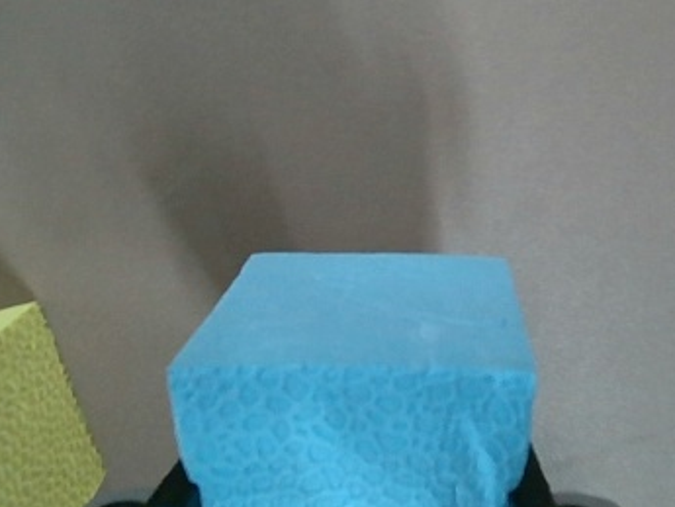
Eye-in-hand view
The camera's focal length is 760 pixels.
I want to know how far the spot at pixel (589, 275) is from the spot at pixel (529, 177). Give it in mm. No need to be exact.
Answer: 36 millimetres
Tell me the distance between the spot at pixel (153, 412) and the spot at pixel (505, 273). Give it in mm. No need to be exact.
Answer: 130 millimetres
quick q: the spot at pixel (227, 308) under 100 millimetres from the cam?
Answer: no
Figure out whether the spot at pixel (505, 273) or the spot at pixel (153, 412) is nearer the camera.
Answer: the spot at pixel (505, 273)
